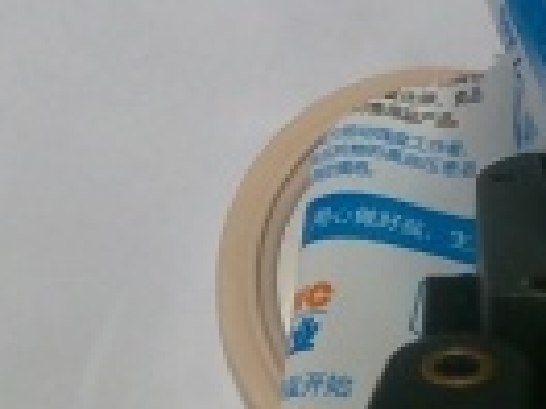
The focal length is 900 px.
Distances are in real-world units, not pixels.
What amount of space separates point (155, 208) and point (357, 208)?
12.9 centimetres

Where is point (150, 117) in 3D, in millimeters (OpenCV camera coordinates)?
(-31, -23, 261)

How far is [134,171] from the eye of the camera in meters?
0.256

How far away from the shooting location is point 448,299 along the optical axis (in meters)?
0.098

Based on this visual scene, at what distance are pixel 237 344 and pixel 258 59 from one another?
135mm

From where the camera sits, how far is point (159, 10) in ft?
0.891

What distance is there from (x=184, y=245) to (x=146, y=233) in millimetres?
10

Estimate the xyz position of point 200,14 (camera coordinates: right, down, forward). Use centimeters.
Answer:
(-1.9, -5.4, 27.1)

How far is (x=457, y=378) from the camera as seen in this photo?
7.8cm

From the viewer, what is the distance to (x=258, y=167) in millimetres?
158

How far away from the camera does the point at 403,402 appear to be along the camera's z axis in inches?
2.89

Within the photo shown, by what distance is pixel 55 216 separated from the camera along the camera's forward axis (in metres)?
0.252

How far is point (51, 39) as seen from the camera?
0.268 m

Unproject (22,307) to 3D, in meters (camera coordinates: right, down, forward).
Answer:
(-0.060, 0.026, 0.245)

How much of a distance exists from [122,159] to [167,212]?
0.019m

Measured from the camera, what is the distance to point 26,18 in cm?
27.0
